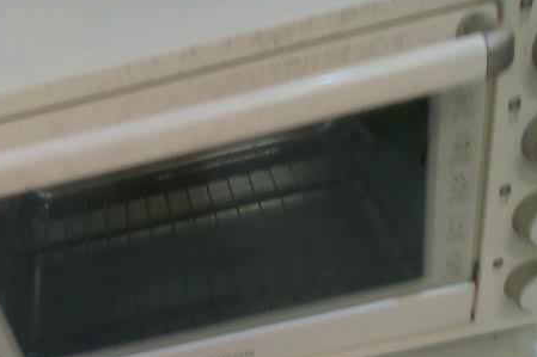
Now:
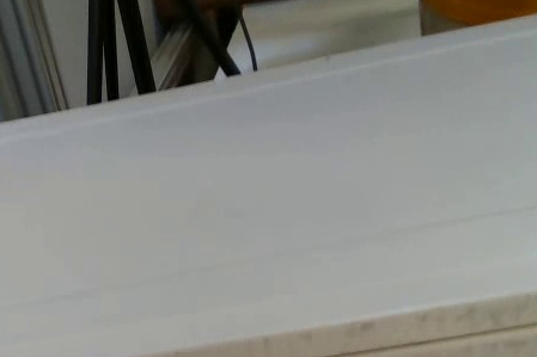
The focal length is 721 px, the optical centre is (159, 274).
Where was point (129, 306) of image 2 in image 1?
[42, 61]
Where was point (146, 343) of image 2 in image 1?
[52, 76]
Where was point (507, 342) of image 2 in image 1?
[292, 61]
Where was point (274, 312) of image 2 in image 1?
[139, 51]
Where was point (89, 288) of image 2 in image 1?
[14, 56]
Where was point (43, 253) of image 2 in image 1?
out of view
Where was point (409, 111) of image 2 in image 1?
out of view
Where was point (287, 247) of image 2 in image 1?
[155, 19]
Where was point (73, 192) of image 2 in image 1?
[5, 9]
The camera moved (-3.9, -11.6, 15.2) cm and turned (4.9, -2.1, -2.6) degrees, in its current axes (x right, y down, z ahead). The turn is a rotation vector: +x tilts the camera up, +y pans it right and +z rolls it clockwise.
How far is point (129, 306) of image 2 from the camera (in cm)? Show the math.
Match in image 1: (42, 61)
Lens distortion: small
Corrected for the turn = (42, 61) rotated by (-4.9, 2.1, 2.6) degrees = (79, 123)
Parallax in y = 123 - 306 = -183 px
Pixels from centre = 123 - 274 = -151 px
Depth = (focal length × move down - pixels from centre × move ahead) / parallax = (721 × (-11.6) - (-151) × 15.2) / (-183) = (-8363.6 - (-2295.2)) / (-183) = -6068.4 / (-183) = 33.2 cm
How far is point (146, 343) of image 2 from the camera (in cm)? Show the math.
Match in image 1: (52, 76)
Lens distortion: small
Corrected for the turn = (52, 76) rotated by (-4.9, 2.1, 2.6) degrees = (88, 138)
Parallax in y = 138 - 343 = -205 px
Pixels from centre = 138 - 274 = -136 px
Depth = (focal length × move down - pixels from centre × move ahead) / parallax = (721 × (-11.6) - (-136) × 15.2) / (-205) = (-8363.6 - (-2067.2)) / (-205) = -6296.4 / (-205) = 30.7 cm
